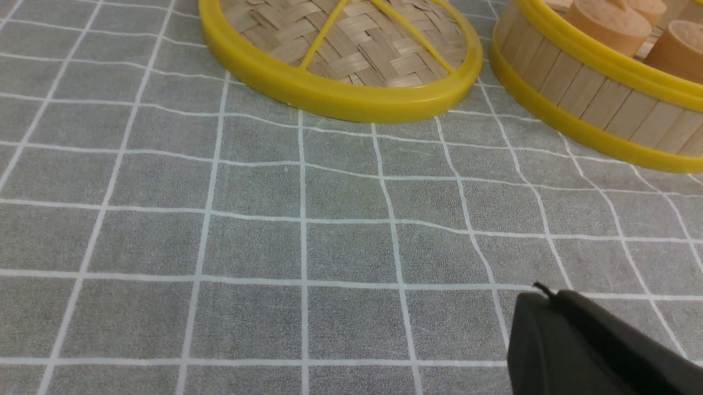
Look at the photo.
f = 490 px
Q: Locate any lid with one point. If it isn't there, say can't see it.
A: x=340, y=93
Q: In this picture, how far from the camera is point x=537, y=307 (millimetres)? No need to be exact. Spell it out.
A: one hundred five millimetres
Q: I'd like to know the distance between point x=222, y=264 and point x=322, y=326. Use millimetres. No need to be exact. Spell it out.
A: fifty-four millimetres
